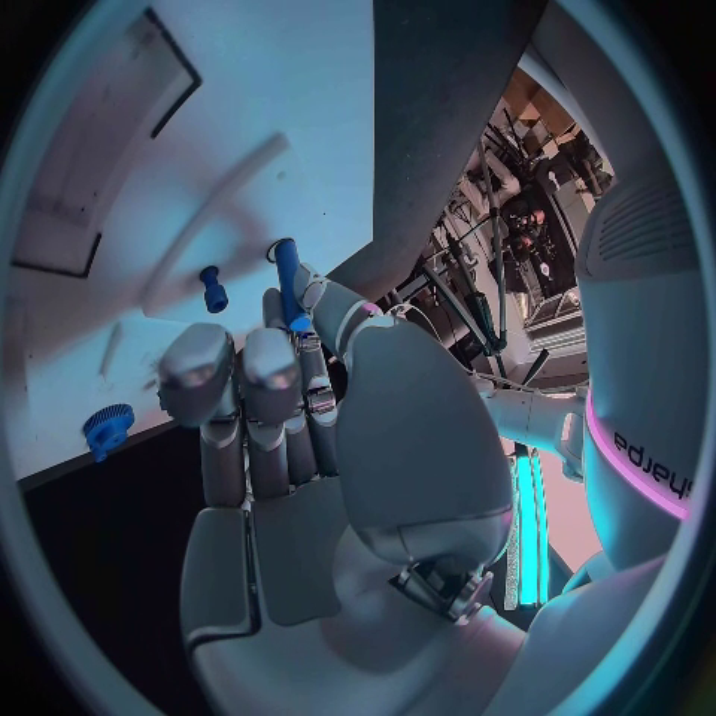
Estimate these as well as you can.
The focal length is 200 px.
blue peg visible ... 1
